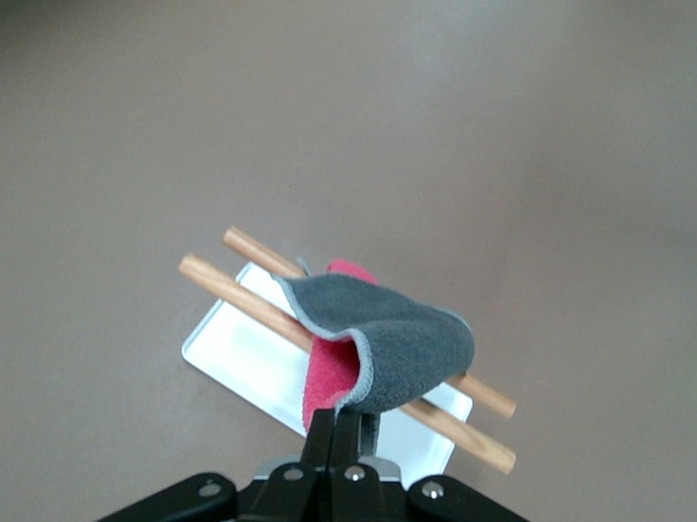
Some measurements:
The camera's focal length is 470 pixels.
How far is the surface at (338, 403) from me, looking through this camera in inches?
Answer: Roughly 6.5 inches from the viewpoint.
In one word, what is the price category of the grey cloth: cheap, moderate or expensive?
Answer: Indeterminable
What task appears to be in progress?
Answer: Handling cloth on wooden rods
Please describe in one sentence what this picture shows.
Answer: A black robotic gripper is positioned at grey and pink cloth draped over two parallel wooden rods, with a white tray-like object beneath them and a plain greyish-brown surface in the background.
